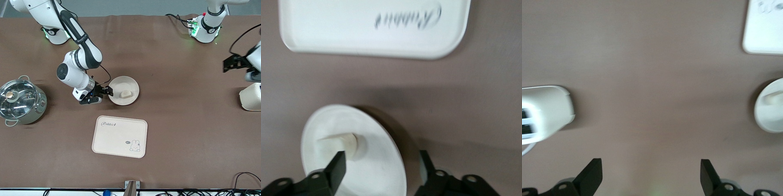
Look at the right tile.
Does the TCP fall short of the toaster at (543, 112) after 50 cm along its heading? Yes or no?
No
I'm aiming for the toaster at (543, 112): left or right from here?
Left
